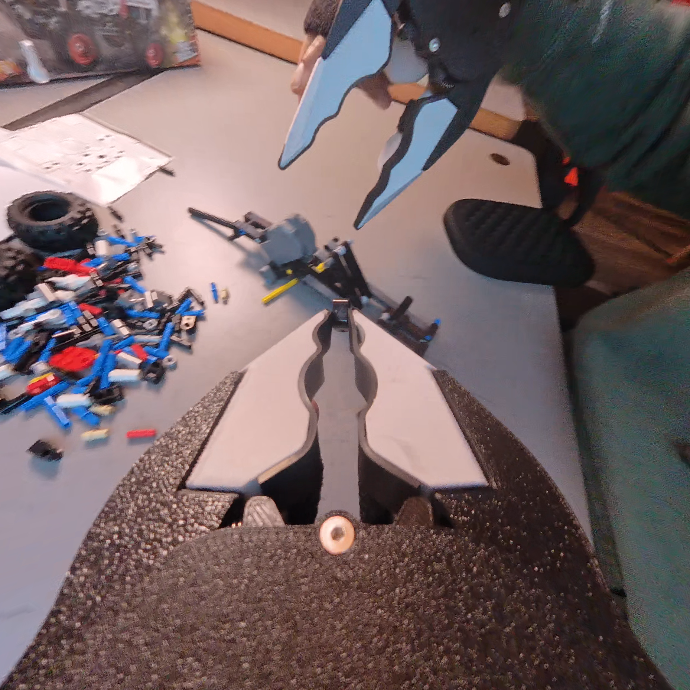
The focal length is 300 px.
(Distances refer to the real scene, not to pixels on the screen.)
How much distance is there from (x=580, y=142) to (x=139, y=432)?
1.453 feet

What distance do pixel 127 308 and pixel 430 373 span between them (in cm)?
23.3

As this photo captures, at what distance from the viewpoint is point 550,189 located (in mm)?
966

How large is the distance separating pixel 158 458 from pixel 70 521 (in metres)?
0.154

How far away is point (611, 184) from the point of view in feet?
1.033

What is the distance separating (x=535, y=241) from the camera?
1.154 feet

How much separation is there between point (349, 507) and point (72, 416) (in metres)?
0.181

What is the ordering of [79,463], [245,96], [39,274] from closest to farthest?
[79,463] < [39,274] < [245,96]

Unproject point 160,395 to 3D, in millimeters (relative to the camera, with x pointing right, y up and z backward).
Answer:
(-124, -34, -203)

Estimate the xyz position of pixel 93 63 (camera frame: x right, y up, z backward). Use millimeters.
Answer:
(-314, 353, -379)

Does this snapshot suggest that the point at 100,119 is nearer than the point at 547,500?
No

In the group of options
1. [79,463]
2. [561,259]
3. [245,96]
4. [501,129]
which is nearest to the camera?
[79,463]

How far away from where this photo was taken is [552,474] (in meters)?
0.225

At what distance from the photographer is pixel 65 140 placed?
1.006 ft

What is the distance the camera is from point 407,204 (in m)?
0.379

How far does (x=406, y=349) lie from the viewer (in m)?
0.107

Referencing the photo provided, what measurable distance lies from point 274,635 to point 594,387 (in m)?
0.295

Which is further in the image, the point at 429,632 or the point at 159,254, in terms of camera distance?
the point at 159,254

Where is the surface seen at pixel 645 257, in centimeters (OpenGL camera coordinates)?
(186.4, 54.1, -184.2)

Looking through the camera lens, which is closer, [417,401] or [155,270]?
[417,401]

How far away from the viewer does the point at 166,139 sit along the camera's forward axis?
0.352 meters

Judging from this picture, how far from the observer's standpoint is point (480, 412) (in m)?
0.082

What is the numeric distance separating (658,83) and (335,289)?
30.8cm
